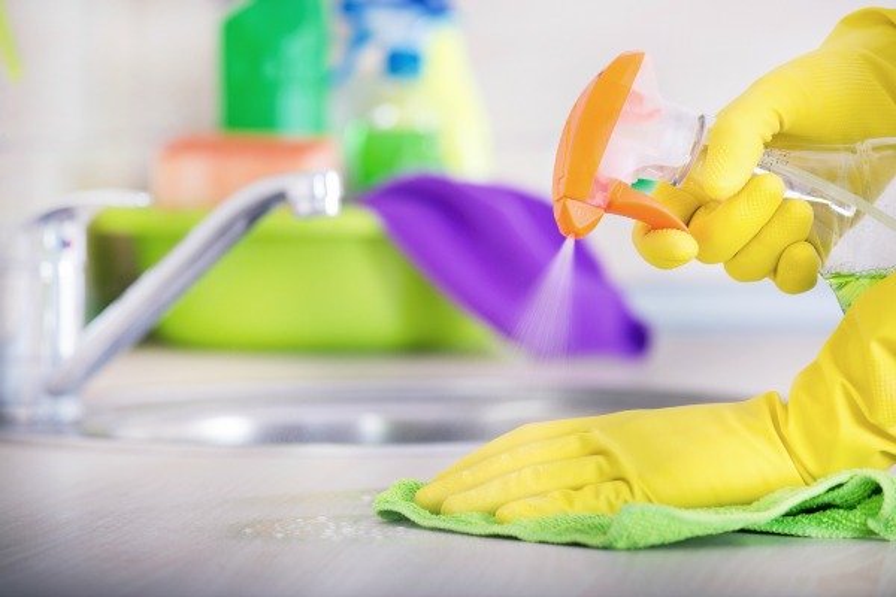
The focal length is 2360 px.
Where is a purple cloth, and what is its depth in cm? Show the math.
Pixel: (502, 257)
Endpoints: (377, 188), (645, 344)
Span in the image = sqrt((645 - 377)^2 + (344 - 188)^2) = 310 px
Real span ≈ 23.9 cm
Distance = focal length * real span / span in the image = 2360 * 23.9 / 310 = 181.9 cm
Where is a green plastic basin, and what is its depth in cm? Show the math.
Pixel: (287, 287)
Endpoints: (90, 254), (493, 335)
Span in the image = sqrt((493 - 90)^2 + (335 - 254)^2) = 411 px
Real span ≈ 33.1 cm
Distance = focal length * real span / span in the image = 2360 * 33.1 / 411 = 190.1 cm
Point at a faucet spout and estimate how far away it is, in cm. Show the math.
Pixel: (188, 270)
Endpoints: (45, 384), (332, 172)
Span in the image = sqrt((332 - 45)^2 + (384 - 172)^2) = 357 px
Real span ≈ 21.7 cm
Distance = focal length * real span / span in the image = 2360 * 21.7 / 357 = 143.5 cm
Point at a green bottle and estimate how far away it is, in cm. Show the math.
Pixel: (393, 127)
Endpoints: (378, 184), (412, 51)
Span in the image = sqrt((412 - 378)^2 + (184 - 51)^2) = 137 px
Real span ≈ 11.7 cm
Distance = focal length * real span / span in the image = 2360 * 11.7 / 137 = 201.5 cm
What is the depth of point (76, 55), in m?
1.997
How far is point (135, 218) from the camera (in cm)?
190.7
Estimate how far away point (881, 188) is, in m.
1.166
